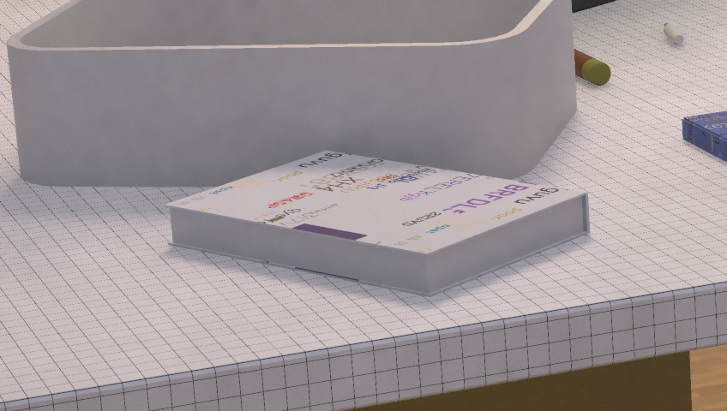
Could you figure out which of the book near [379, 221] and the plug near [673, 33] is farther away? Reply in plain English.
The plug is further away.
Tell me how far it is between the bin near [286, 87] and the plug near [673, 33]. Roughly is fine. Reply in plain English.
Best guess: 0.4 m.
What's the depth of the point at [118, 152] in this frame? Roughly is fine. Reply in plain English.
Approximately 1.5 m.
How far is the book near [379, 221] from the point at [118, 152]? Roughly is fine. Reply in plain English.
Just about 0.2 m.
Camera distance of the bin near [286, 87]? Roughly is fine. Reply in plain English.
1.5 m or so.
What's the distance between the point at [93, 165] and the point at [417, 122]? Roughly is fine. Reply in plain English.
Close to 0.2 m.
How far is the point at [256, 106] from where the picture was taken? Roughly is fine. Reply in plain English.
It's about 1.5 m away.
